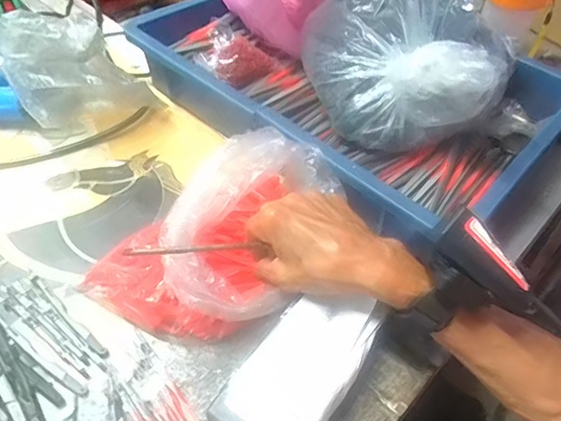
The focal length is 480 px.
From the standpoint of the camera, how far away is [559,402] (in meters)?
0.286

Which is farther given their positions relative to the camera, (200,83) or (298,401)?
(200,83)

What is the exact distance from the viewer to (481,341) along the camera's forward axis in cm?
29.7

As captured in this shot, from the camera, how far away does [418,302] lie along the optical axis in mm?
297

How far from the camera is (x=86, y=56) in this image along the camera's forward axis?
498mm

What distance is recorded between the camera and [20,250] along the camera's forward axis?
436 mm

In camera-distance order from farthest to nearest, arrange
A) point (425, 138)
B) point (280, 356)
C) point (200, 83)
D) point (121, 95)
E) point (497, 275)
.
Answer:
point (121, 95) > point (200, 83) > point (425, 138) > point (280, 356) > point (497, 275)

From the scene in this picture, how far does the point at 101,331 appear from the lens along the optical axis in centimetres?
37.8

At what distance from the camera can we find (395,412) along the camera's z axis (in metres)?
0.336

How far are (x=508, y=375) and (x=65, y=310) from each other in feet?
1.077

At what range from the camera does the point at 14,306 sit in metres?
0.390

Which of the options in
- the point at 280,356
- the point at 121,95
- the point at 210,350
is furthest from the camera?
the point at 121,95

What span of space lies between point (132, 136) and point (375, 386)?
358mm

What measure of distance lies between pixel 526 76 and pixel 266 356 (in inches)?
15.82

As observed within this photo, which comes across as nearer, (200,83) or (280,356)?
(280,356)

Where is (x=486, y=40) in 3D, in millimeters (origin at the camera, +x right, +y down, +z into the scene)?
(185, -152, 414)

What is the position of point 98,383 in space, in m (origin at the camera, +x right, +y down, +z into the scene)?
(-0.128, 0.123, 0.354)

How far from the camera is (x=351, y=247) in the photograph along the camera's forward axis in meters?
0.309

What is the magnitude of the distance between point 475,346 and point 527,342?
34mm

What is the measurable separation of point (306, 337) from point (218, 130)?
29.2 cm

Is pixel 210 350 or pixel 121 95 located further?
pixel 121 95

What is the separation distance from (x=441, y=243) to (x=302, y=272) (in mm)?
93

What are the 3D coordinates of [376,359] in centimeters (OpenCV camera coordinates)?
(7.5, 11.6, 36.4)
